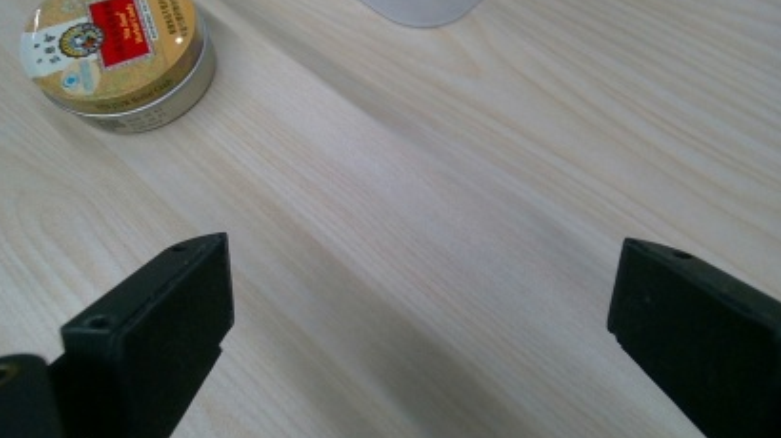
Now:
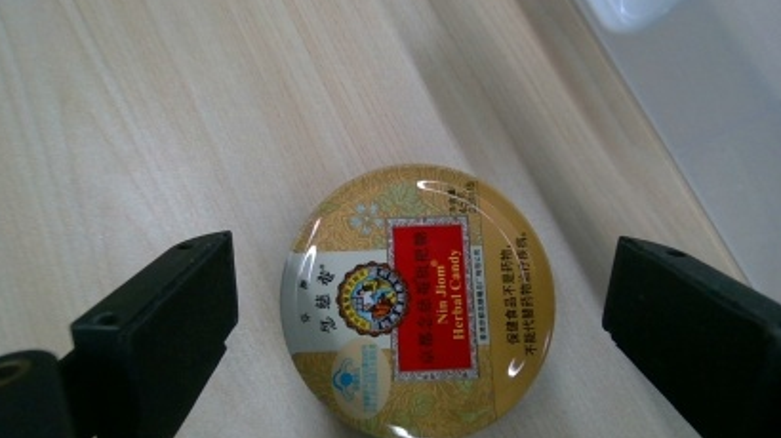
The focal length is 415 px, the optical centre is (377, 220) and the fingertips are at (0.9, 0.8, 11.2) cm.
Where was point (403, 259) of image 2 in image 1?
[98, 17]
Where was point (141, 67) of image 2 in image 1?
out of view
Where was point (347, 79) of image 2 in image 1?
out of view
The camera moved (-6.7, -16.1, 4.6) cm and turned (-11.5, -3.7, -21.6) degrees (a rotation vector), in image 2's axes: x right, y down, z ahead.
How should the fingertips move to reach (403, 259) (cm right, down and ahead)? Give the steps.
Match in image 1: (98, 17)
Lens distortion: small
Without the rotation = (98, 17) rotated by (11.5, 3.7, 21.6) degrees = (215, -187)
Parallax in y = -187 − 259 = -446 px
Pixels from centre = -187 − 220 = -407 px
Depth = (focal length × move down − pixels from centre × move ahead) ÷ parallax = (415 × (-16.1) − (-407) × 4.6) ÷ (-446) = (-6681.5 − (-1872.2)) ÷ (-446) = -4809.3 ÷ (-446) = 10.8 cm
Right of the camera = (x − centre x) × depth ÷ focal length = (403 − 377) × 10.8 ÷ 415 = 0.7 cm
Down from the camera = (y − centre y) × depth ÷ focal length = (259 − 220) × 10.8 ÷ 415 = 1.0 cm
From the fingertips = (right, down, depth) − fingertips = (0.7, 1.0, 10.8) − (0.9, 0.8, 11.2) = (-0.2, 0.2, -0.4) cm
Would the fingertips close on that exact spot? yes
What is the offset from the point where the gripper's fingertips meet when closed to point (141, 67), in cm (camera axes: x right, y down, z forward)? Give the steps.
Match in image 1: out of view, so can't triangulate
Estimated depth ≈ 13.6 cm
Right of the camera = (x − centre x) × depth ÷ focal length = (141 − 377) × 13.6 ÷ 415 = -7.7 cm
Down from the camera = (y − centre y) × depth ÷ focal length = (67 − 220) × 13.6 ÷ 415 = -5.0 cm
From the fingertips = (right, down, depth) − fingertips = (-7.7, -5.0, 13.6) − (0.9, 0.8, 11.2) = (-8.6, -5.8, 2.4) cm
Would the fingertips close on that exact spot? no
